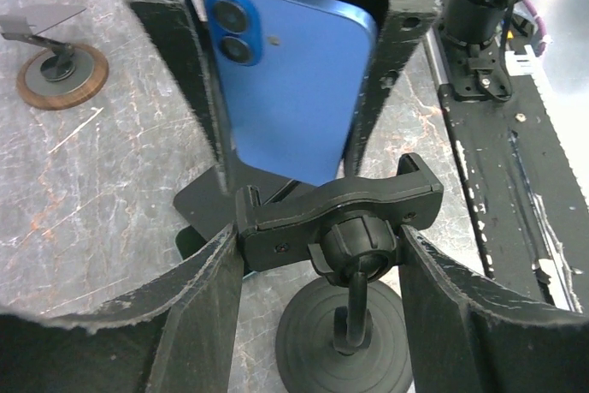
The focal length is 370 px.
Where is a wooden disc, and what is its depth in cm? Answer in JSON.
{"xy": [78, 95], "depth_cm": 39.3}
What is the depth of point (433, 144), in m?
0.388
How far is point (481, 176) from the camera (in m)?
0.373
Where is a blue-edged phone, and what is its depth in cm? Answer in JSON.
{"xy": [294, 38], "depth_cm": 15.0}
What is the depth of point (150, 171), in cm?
36.3
